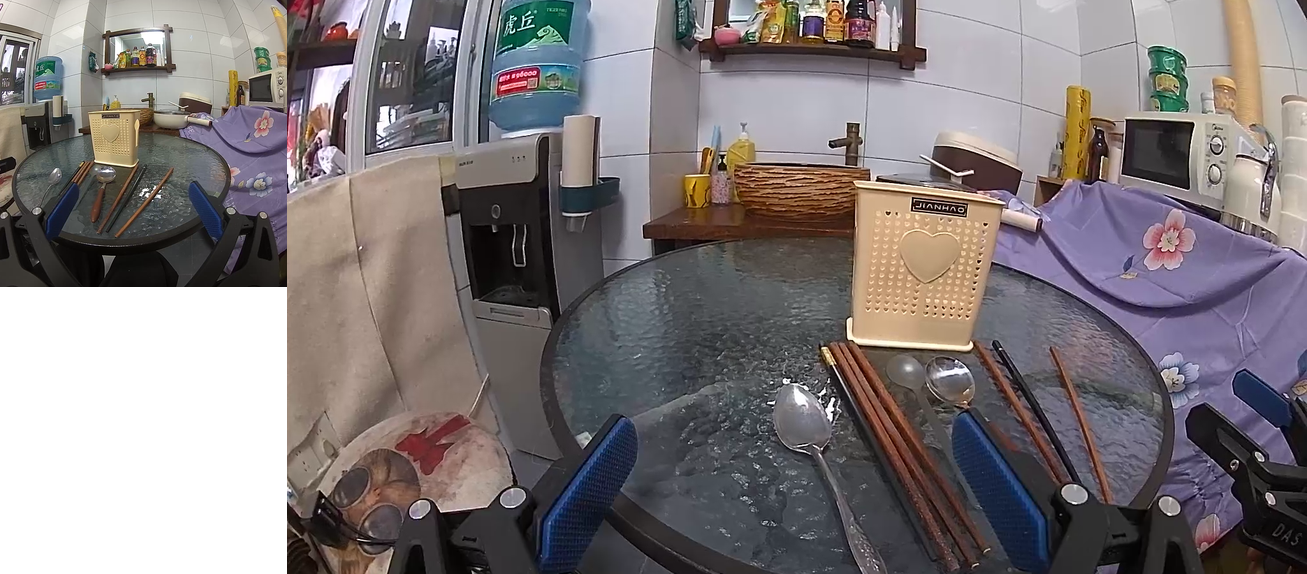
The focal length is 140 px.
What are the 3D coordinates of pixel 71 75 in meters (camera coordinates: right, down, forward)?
(-0.629, -0.610, 0.979)

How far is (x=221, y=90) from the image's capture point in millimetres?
1165

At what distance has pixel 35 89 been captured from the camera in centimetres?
80.1

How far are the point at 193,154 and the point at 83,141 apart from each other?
1.718ft

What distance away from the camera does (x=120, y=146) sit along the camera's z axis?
0.370m

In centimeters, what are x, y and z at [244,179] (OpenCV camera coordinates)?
(47.3, 16.5, 49.0)

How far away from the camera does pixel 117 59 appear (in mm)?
1193

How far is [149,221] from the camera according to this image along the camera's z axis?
0.191 metres

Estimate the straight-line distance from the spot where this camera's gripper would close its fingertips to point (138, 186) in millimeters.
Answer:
170

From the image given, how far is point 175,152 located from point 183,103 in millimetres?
716

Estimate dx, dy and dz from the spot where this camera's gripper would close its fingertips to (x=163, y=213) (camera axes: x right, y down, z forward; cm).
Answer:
(4.6, 8.2, 7.9)

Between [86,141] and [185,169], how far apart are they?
507mm

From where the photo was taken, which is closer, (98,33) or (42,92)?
(42,92)

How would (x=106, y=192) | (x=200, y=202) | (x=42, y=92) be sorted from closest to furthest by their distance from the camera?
(x=200, y=202)
(x=106, y=192)
(x=42, y=92)

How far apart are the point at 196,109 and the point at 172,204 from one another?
977 mm

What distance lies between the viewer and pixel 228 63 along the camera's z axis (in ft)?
3.472

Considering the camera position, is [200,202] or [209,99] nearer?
[200,202]

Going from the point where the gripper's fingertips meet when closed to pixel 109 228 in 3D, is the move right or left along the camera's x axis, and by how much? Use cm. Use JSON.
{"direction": "left", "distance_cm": 3.8}

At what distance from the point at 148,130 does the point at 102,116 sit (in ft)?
1.993

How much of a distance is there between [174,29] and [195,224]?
5.386 feet

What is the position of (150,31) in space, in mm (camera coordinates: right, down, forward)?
(108, -1191, 1076)

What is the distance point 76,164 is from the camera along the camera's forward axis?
385mm

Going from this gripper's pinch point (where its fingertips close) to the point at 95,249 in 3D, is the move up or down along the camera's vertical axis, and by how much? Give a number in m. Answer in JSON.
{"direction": "down", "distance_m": 0.108}

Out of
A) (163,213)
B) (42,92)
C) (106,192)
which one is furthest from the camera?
(42,92)

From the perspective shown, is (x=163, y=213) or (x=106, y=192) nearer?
(x=163, y=213)

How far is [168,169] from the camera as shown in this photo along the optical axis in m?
0.371

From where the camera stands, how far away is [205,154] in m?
0.484
